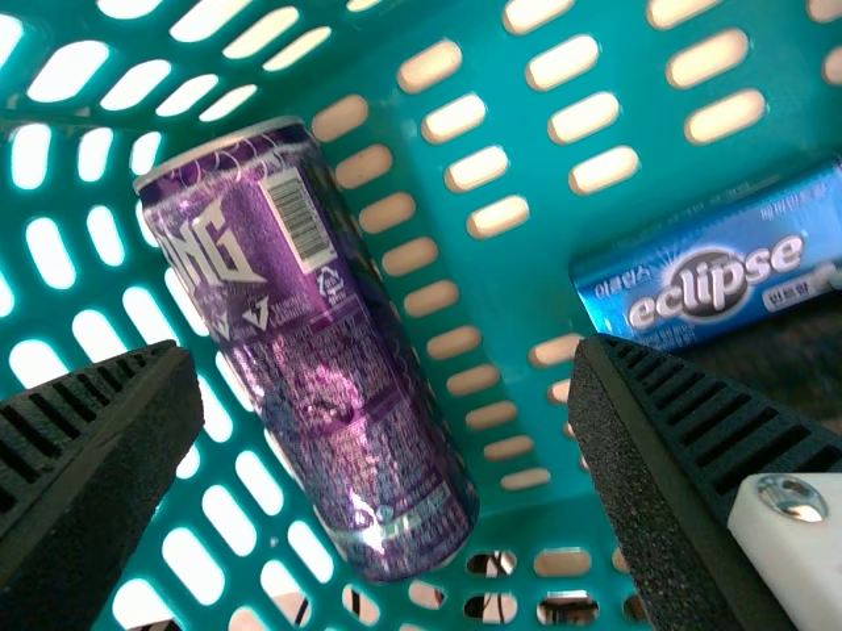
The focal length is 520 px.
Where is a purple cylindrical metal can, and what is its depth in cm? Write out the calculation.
Position in the image: (311, 350)
Edge pixels: (211, 142), (416, 575)
Apparent size = √((416 − 211)² + (575 − 142)²) = 479 px
Actual size ≈ 14.8 cm
Depth = focal length × actual size ÷ apparent size = 520 × 14.8 ÷ 479 = 16.1 cm
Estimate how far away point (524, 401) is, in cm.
20.4
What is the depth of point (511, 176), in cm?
17.1
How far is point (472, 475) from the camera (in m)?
0.222
